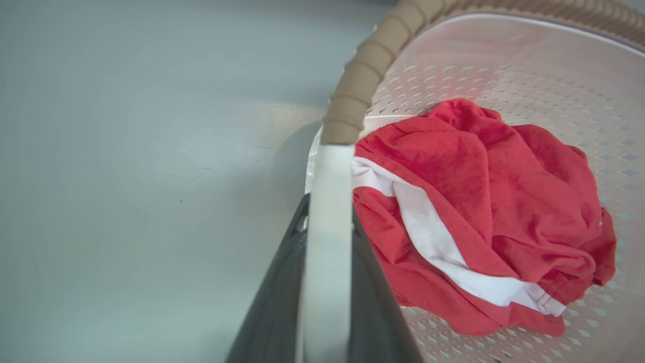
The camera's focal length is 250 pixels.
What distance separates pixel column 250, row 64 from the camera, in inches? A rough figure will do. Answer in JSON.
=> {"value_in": 9}
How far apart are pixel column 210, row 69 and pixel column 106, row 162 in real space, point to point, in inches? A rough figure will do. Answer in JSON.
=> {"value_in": 5}
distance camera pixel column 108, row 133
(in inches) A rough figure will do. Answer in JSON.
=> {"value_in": 8}
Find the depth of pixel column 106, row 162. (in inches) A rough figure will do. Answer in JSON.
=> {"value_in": 8}
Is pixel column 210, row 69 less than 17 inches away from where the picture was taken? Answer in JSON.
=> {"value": true}
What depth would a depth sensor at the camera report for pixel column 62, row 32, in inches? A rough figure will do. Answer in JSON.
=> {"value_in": 8}
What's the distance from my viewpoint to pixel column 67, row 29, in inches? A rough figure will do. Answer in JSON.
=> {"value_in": 8}
